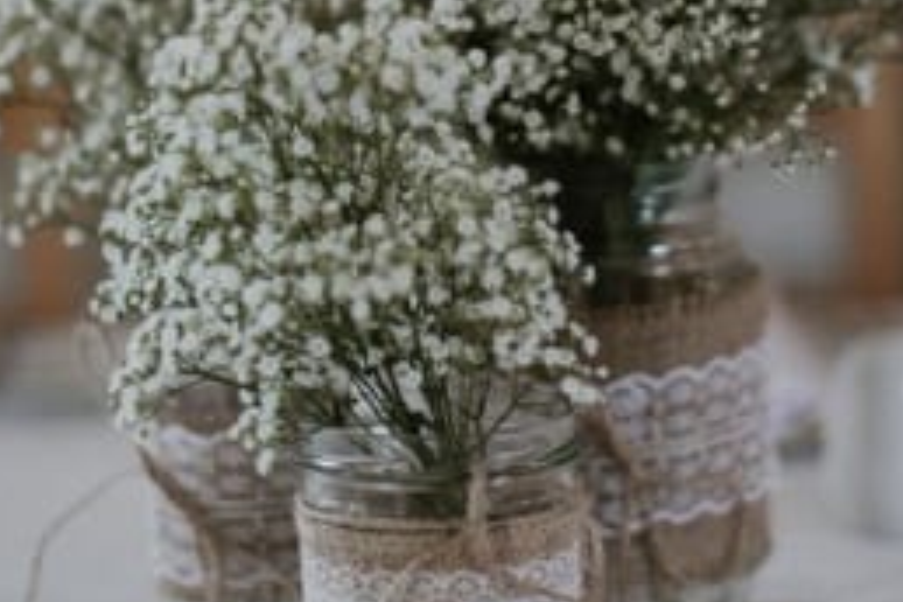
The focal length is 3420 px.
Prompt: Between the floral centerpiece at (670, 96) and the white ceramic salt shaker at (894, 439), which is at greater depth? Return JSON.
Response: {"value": "white ceramic salt shaker"}

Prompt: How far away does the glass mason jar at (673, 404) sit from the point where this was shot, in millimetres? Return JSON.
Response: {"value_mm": 1005}

